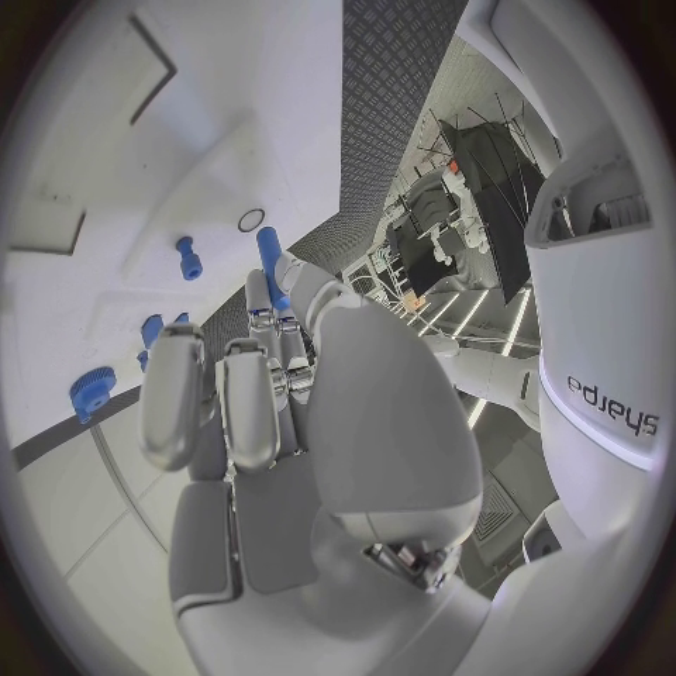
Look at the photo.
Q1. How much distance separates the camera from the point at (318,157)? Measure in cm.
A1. 11.4 centimetres

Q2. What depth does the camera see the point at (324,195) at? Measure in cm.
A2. 16.6 centimetres

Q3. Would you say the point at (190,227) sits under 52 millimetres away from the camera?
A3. no

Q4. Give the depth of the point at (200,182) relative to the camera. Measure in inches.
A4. 2.8 inches

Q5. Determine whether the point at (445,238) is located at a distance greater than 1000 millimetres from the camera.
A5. yes

